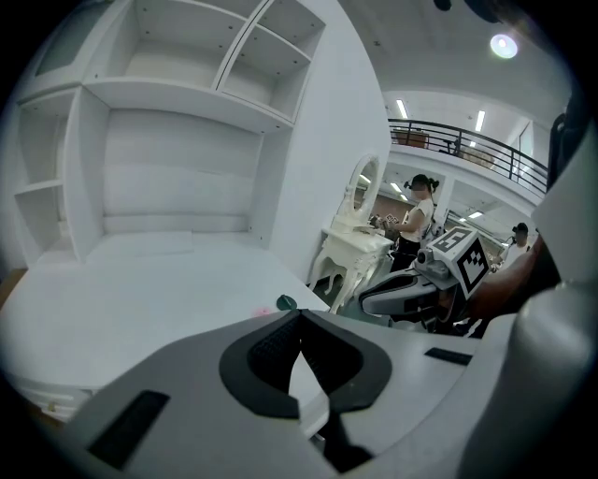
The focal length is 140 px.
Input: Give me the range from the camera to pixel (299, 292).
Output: ~41.8 centimetres
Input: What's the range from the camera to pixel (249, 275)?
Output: ~42.7 centimetres
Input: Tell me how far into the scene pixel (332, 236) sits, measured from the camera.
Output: ~122.0 centimetres
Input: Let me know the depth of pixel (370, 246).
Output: ~112.3 centimetres
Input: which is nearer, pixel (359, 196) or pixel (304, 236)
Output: pixel (304, 236)
